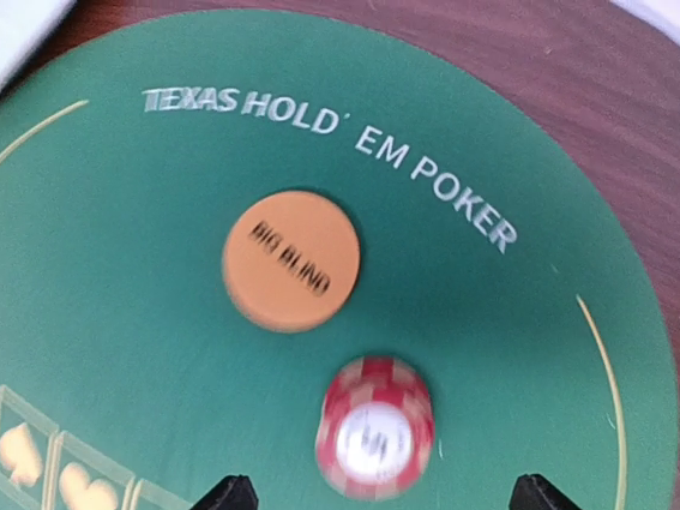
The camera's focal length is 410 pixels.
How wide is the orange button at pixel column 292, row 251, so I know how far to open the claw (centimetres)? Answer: 5.1
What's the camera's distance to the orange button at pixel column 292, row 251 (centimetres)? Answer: 14.5
